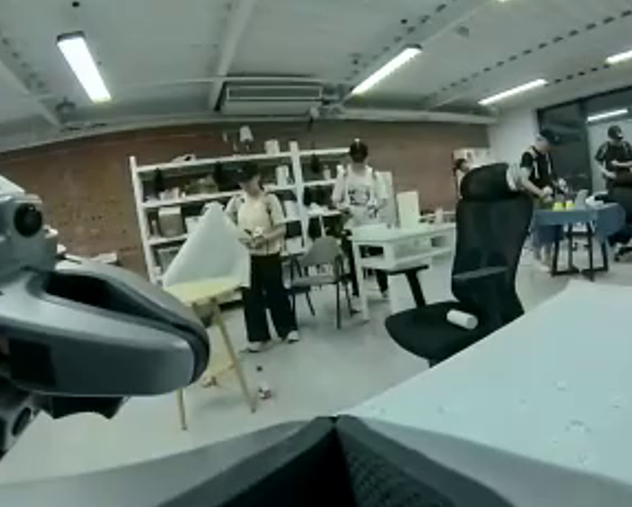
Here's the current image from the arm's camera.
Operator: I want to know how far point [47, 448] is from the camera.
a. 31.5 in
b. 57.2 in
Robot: b
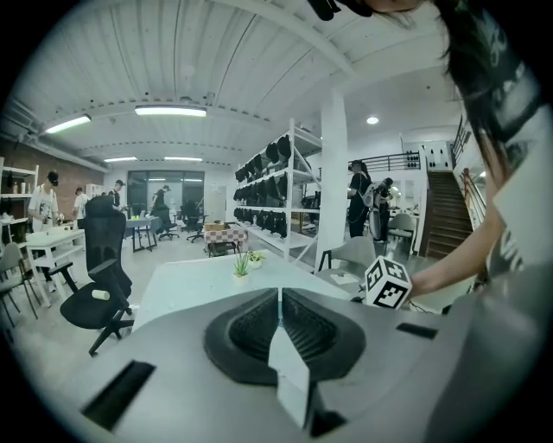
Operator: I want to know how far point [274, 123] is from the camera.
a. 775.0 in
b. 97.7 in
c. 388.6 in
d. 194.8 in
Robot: b
